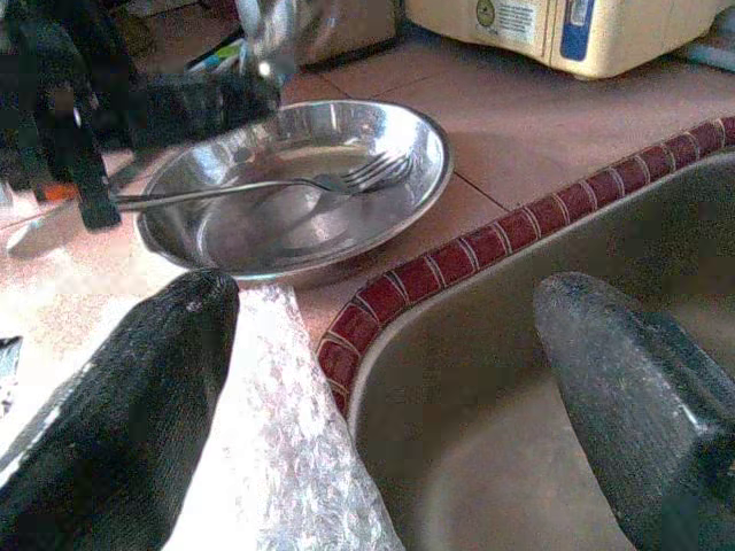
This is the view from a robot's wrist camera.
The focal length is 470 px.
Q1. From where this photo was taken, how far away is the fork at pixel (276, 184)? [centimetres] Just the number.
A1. 24.8

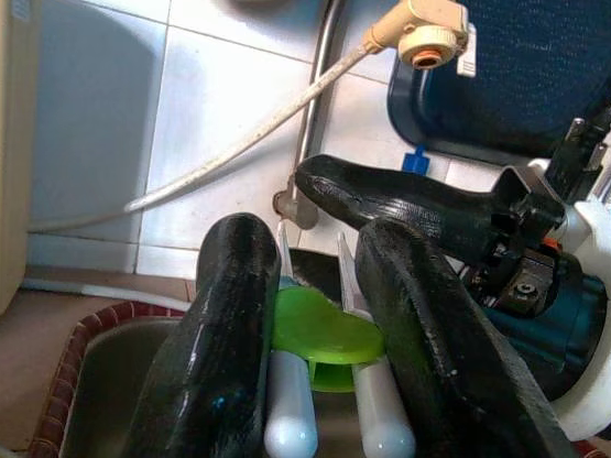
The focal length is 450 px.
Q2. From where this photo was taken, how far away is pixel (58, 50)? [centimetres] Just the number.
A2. 42.2

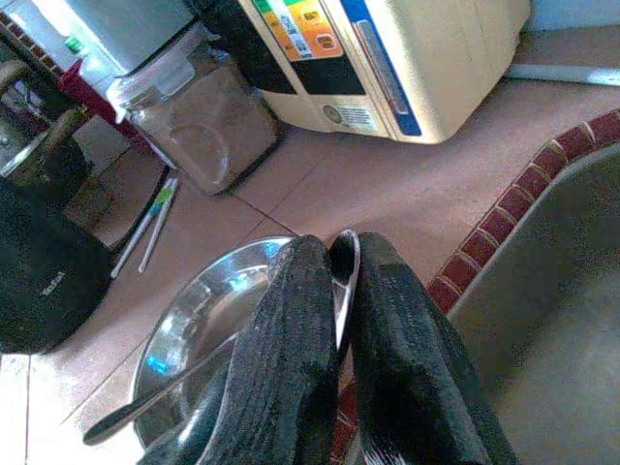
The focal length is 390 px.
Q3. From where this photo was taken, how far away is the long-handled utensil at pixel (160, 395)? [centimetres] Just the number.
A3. 24.6

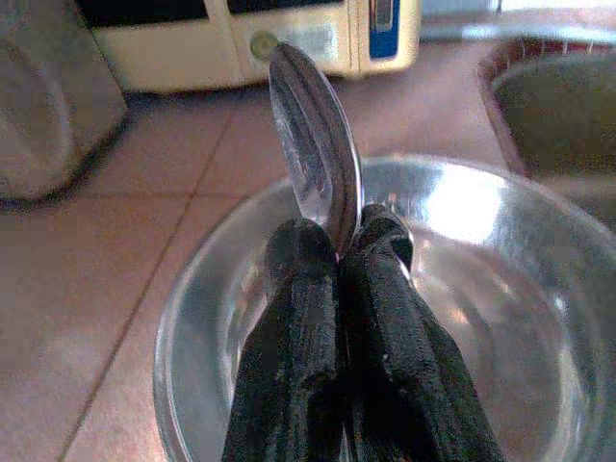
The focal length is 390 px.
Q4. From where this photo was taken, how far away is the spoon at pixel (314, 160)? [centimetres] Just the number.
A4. 10.8

